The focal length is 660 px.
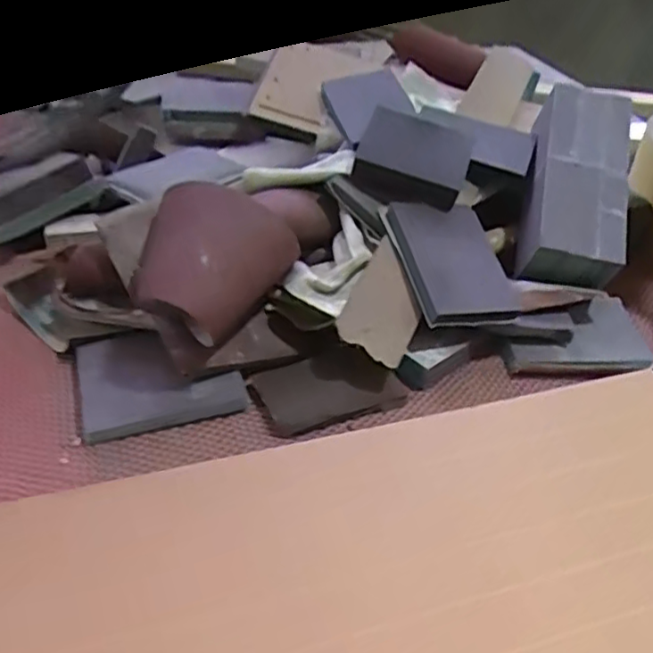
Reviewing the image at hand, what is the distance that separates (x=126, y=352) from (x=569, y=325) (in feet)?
1.204

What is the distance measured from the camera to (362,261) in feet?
1.778

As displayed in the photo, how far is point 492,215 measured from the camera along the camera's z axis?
63.0 cm

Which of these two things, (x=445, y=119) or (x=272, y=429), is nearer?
(x=272, y=429)

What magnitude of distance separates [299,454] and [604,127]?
1.366ft

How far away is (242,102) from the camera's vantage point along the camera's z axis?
2.059ft

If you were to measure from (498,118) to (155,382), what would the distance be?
45.2 cm

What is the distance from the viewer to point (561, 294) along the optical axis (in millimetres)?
571

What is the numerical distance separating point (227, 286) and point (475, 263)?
0.755 feet

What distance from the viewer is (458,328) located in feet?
1.733

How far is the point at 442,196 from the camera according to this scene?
0.578m

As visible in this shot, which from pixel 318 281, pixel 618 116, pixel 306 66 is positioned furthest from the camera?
pixel 306 66

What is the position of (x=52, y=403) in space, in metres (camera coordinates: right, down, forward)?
(-0.219, 0.062, 0.527)

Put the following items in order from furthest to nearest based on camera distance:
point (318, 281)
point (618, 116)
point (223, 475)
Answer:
point (618, 116) > point (318, 281) > point (223, 475)

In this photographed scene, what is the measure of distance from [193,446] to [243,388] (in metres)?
0.058

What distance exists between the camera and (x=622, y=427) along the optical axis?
472mm

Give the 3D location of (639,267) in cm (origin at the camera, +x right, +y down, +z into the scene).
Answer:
(31.6, -6.0, 66.7)

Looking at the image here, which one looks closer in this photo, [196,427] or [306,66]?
[196,427]

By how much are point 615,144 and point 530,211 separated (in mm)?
97

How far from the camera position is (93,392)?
0.487 meters

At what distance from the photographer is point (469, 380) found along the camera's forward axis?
54.8 cm

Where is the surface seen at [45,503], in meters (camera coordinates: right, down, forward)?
(-0.171, 0.108, 0.403)

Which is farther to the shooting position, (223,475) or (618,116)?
(618,116)
